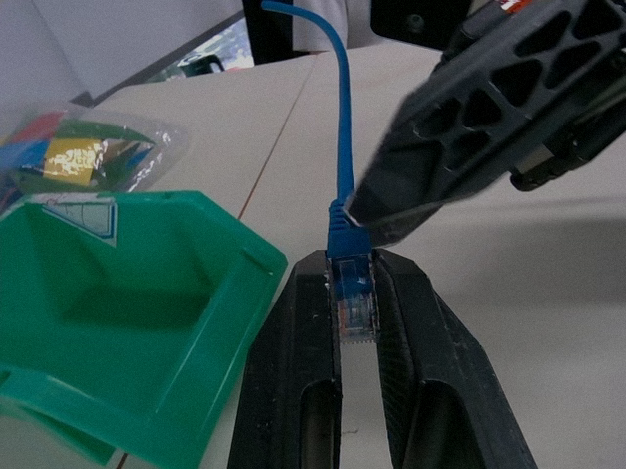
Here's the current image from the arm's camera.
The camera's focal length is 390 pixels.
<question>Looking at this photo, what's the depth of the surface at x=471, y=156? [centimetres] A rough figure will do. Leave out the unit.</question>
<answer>8</answer>
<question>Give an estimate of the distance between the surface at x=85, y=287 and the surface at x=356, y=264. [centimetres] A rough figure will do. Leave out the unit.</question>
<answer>24</answer>
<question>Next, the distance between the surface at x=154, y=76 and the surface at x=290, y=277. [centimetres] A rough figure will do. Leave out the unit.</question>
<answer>88</answer>
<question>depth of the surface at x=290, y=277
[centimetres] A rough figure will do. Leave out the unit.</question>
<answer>8</answer>
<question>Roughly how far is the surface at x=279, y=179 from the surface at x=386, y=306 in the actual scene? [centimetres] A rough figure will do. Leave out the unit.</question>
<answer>28</answer>
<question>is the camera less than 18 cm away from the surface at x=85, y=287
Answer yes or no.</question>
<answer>No.</answer>
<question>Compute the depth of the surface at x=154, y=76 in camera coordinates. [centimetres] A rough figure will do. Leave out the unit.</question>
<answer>82</answer>
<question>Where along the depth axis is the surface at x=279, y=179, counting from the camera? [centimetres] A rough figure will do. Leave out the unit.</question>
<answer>35</answer>
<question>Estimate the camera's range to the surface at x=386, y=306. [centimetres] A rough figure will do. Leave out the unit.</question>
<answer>8</answer>
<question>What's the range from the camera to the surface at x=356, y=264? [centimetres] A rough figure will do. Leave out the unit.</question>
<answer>9</answer>
